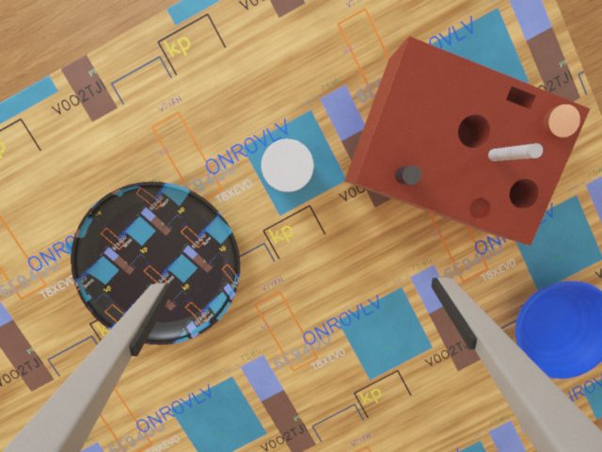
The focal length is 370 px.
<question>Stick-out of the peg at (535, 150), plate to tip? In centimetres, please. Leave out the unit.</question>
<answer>5.4</answer>
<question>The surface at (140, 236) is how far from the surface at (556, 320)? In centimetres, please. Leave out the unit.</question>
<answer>44.9</answer>
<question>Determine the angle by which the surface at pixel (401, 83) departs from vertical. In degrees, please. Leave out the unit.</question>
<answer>90</answer>
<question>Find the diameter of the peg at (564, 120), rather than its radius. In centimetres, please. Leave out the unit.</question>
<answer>2.7</answer>
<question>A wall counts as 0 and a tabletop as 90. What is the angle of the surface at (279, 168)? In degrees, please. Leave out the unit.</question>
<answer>90</answer>
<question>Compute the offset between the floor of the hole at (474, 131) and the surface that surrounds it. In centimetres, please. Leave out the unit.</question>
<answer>3.5</answer>
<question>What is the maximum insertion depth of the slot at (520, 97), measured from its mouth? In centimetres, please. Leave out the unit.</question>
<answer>2.0</answer>
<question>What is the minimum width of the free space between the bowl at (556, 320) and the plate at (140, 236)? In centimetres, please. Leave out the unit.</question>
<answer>28.6</answer>
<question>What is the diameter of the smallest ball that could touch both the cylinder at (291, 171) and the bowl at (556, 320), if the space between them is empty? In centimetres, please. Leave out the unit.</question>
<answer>25.5</answer>
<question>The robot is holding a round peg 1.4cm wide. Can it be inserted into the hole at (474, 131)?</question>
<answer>yes</answer>
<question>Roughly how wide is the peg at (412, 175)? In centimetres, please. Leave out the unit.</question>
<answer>1.5</answer>
